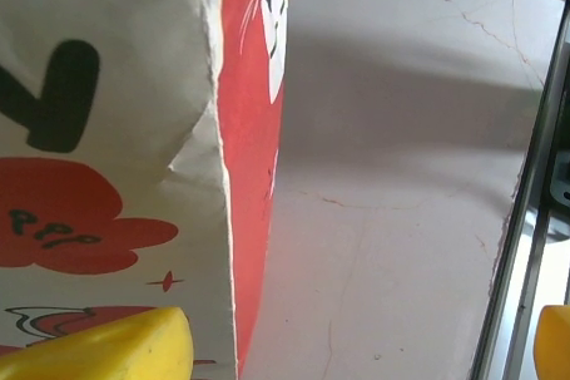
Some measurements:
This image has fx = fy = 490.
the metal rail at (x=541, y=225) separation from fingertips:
0.296 meters.
